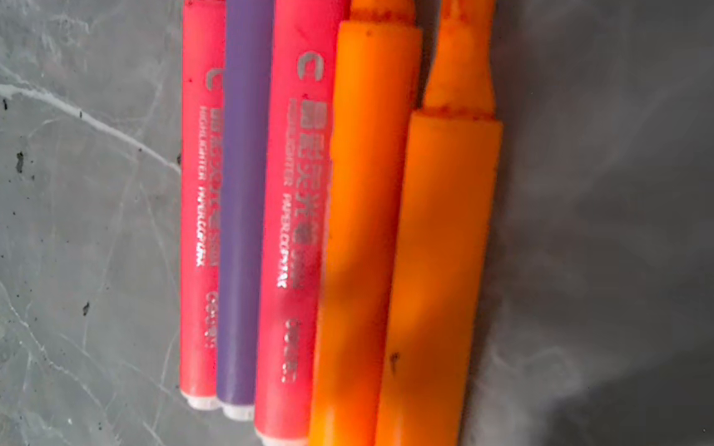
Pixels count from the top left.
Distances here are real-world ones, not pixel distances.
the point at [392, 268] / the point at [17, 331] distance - 25 centimetres
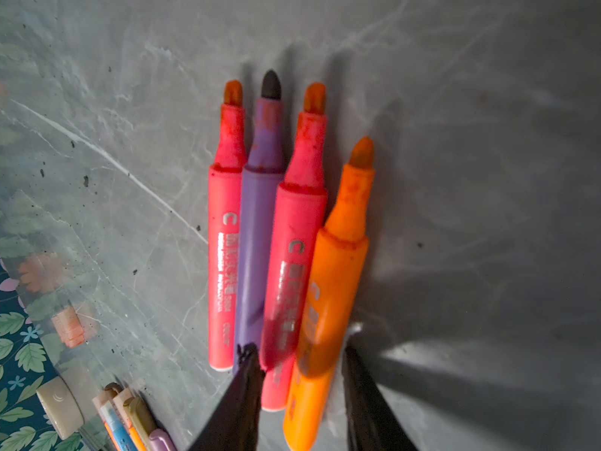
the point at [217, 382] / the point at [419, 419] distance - 12 centimetres
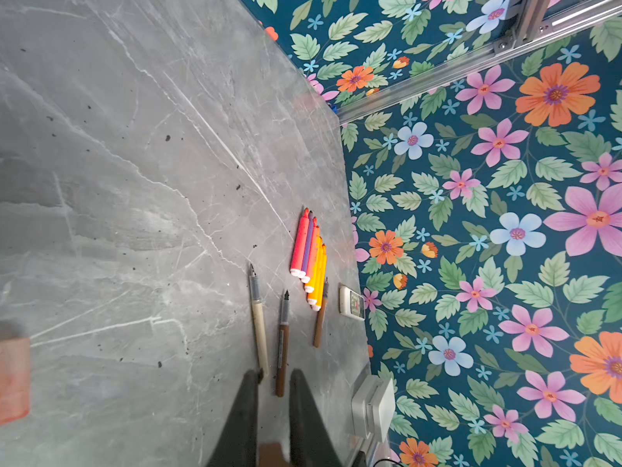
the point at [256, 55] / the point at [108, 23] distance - 24 centimetres
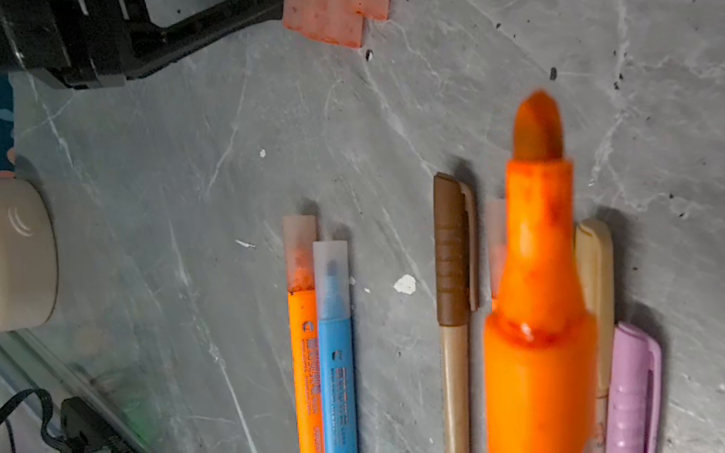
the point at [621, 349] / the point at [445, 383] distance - 8 centimetres
